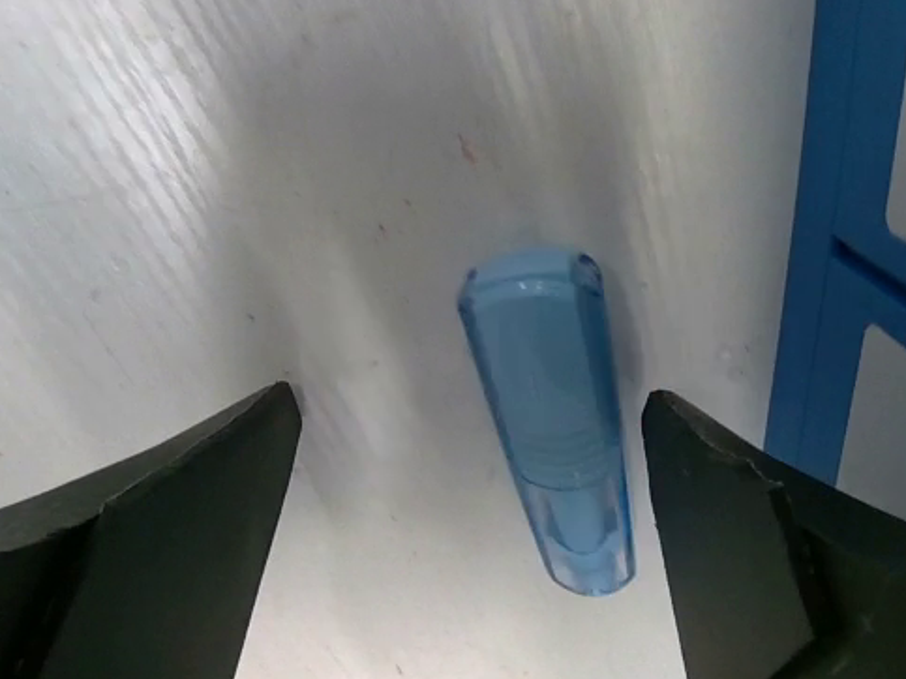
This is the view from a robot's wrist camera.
What's the minimum gripper opening that fits around the blue highlighter at pixel (533, 310)? Give it in inches. The width across the blue highlighter at pixel (533, 310) works out to 0.9in.
From the camera, how far is the blue highlighter at pixel (533, 310)? Give it in inches. The camera sees the blue highlighter at pixel (533, 310) at a depth of 5.3in.
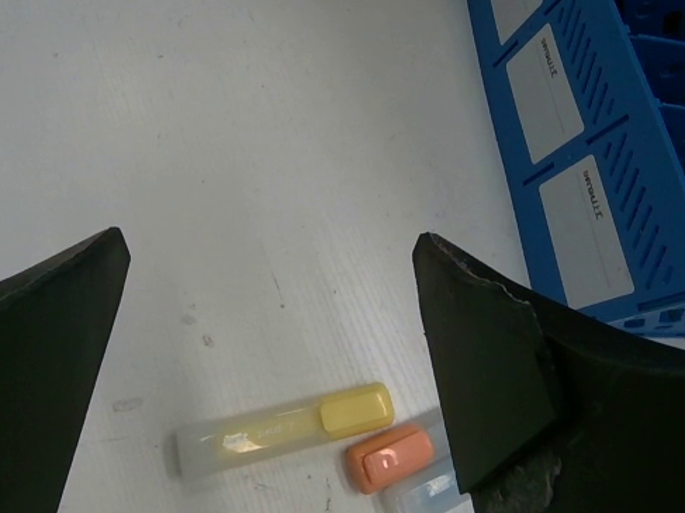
What's the minimum gripper opening that fits around the yellow highlighter at pixel (241, 440)? Give it in inches. The width across the yellow highlighter at pixel (241, 440) works out to 0.9in.
From the camera, how far is the yellow highlighter at pixel (241, 440)? Give it in inches. The camera sees the yellow highlighter at pixel (241, 440) at a depth of 10.9in.
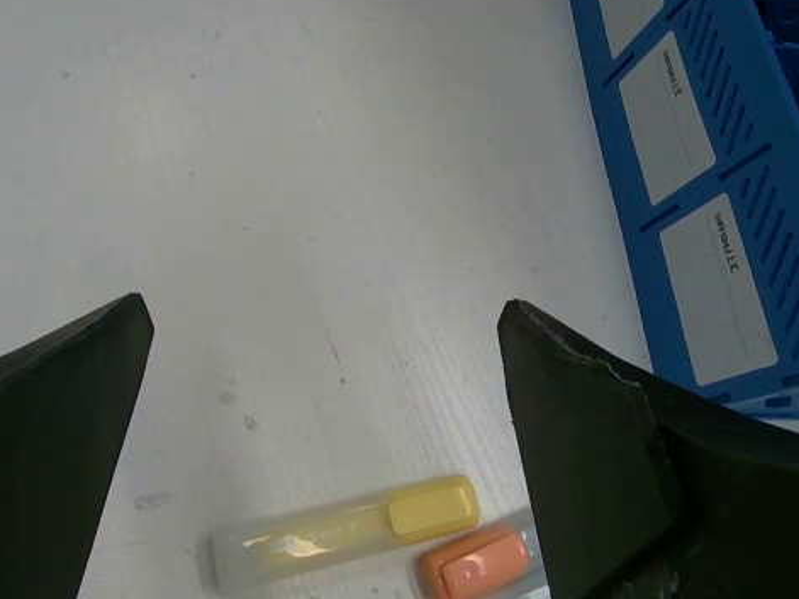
From the camera, how far is the yellow highlighter at pixel (326, 537)? Give it in inches. The camera sees the yellow highlighter at pixel (326, 537) at a depth of 11.1in.
